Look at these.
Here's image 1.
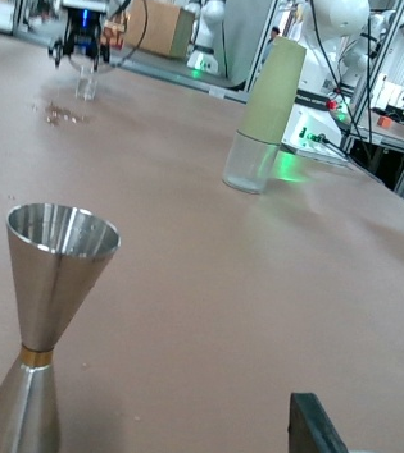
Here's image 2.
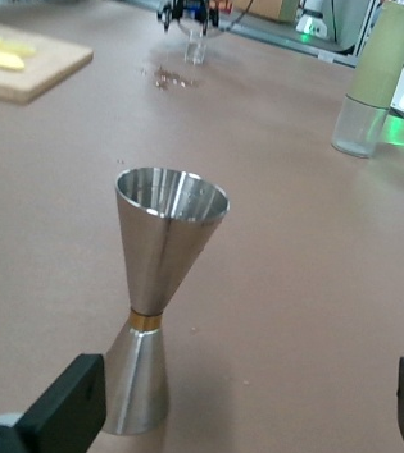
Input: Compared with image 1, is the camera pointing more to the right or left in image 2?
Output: Left
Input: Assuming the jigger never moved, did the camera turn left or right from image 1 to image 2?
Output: Left
